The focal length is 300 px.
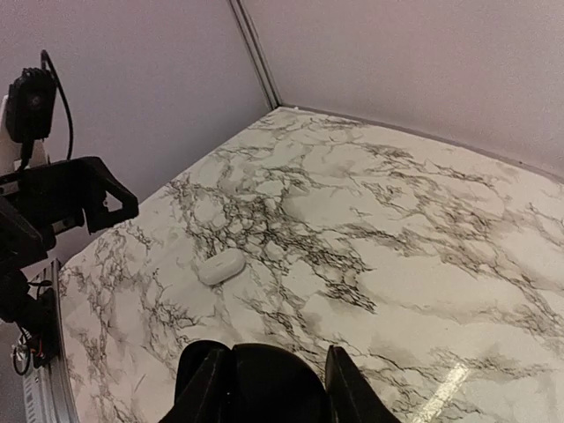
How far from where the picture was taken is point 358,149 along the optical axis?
523 mm

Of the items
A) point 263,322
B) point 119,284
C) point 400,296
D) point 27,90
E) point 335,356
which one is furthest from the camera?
point 119,284

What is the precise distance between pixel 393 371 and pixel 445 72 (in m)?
0.44

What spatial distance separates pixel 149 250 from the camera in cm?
50.7

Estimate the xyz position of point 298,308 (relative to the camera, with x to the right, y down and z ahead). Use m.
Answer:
(0.027, 0.112, 0.331)

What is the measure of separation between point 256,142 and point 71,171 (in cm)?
48.5

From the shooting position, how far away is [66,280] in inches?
20.93

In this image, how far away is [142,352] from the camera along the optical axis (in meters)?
0.35

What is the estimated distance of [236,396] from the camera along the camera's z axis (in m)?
0.08

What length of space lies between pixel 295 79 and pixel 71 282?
70.2 centimetres

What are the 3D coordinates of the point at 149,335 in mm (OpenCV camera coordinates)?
(-169, 170, 365)

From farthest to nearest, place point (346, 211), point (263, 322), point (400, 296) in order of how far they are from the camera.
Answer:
point (346, 211), point (263, 322), point (400, 296)

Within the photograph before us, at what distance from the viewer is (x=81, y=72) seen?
0.53 m

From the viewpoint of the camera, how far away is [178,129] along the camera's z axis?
28.23 inches

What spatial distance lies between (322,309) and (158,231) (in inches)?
14.05

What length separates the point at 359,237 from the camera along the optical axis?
1.239ft

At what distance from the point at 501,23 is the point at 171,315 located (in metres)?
0.61

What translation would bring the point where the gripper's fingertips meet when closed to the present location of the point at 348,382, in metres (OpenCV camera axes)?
(0.018, -0.006, -0.024)

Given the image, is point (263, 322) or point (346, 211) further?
point (346, 211)

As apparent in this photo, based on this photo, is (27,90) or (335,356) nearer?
(335,356)

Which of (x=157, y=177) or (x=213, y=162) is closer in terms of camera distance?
(x=213, y=162)

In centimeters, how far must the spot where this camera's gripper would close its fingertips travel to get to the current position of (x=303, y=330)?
23.1

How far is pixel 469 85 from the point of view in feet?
1.25

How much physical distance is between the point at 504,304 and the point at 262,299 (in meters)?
0.28

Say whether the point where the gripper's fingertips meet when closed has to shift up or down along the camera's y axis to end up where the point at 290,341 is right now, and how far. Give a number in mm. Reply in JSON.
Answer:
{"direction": "down", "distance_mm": 88}

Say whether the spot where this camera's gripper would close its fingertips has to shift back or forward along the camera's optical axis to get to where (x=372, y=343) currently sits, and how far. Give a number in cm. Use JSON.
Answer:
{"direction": "forward", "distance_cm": 17.7}

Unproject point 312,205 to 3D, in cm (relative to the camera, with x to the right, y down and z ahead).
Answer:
(5.7, -0.6, 45.4)
